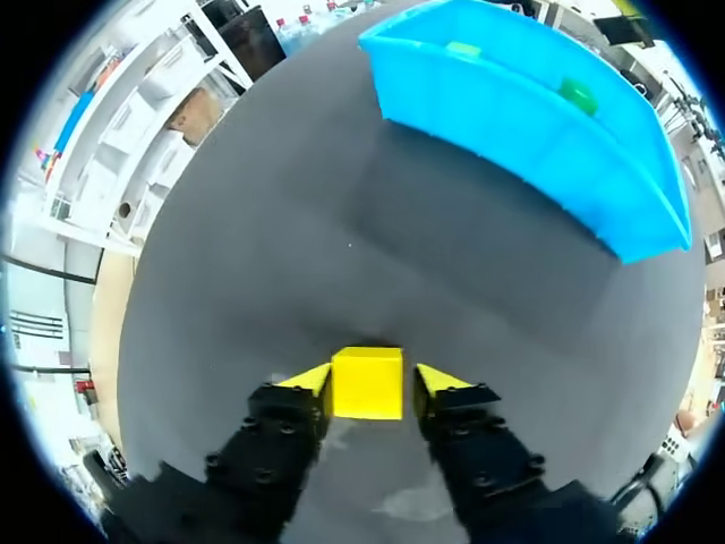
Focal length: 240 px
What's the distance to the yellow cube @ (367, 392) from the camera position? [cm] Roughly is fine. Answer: The yellow cube @ (367, 392) sits about 9cm away.
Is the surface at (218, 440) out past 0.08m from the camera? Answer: yes
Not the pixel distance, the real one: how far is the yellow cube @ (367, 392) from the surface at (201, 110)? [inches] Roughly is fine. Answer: That's roughly 60in.
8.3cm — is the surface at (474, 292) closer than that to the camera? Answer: no
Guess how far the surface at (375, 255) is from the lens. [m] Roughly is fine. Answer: Roughly 0.14m from the viewpoint.
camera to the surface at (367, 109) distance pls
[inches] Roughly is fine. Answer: Depth: 6in.
